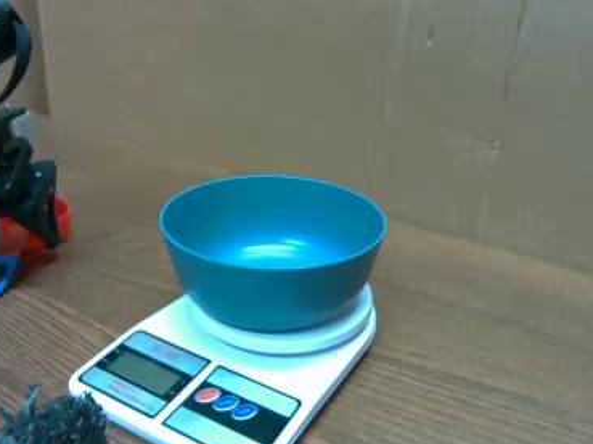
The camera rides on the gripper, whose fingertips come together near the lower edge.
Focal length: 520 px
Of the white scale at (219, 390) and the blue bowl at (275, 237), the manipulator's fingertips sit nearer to the white scale.
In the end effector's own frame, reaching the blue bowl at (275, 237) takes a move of 0.078 m left, 0.127 m down and 0.356 m forward.
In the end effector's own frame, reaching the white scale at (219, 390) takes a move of 0.091 m left, 0.160 m down and 0.192 m forward.
